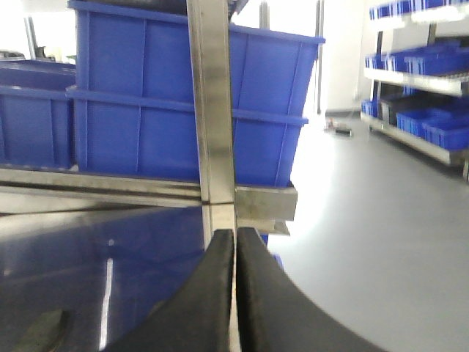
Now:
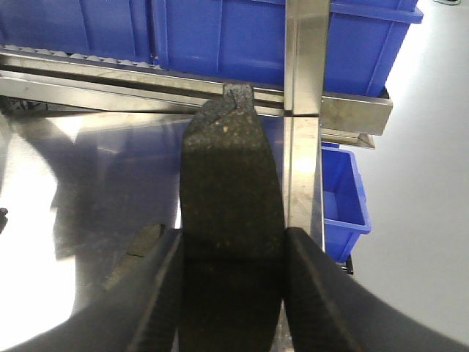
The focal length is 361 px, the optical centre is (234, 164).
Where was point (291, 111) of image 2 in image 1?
[208, 200]
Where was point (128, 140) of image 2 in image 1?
[37, 237]
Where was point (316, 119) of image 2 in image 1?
[232, 206]
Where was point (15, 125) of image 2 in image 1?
out of view
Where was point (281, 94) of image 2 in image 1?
[198, 188]
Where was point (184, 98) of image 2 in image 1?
[102, 197]
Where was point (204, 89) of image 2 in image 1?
[122, 188]
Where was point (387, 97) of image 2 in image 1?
[292, 187]
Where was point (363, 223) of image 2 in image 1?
hidden
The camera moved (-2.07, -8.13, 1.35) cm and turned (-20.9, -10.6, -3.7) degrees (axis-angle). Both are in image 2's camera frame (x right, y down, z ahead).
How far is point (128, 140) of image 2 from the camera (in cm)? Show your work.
Same point in image 1: (37, 237)
Lens distortion: small
With the camera's turn undone = (37, 237) rotated by (20.9, 10.6, 3.7) degrees = (117, 93)
Parallax in y = 93 - 140 = -47 px
Pixels from centre = 93 - 164 = -71 px
Depth = (focal length * move down - pixels from centre * move ahead) / parallax = (361 * (-8.13) - (-71) * 1.35) / (-47) = (-2934.93 - (-95.85)) / (-47) = -2839.08 / (-47) = 60.4 cm
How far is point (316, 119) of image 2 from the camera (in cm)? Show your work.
Same point in image 1: (232, 206)
Lens distortion: small
With the camera's turn undone = (232, 206) rotated by (20.9, 10.6, 3.7) degrees = (303, 74)
Parallax in y = 74 - 119 = -45 px
Pixels from centre = 74 - 164 = -90 px
Depth = (focal length * move down - pixels from centre * move ahead) / parallax = (361 * (-8.13) - (-90) * 1.35) / (-45) = (-2934.93 - (-121.5)) / (-45) = -2813.43 / (-45) = 62.5 cm
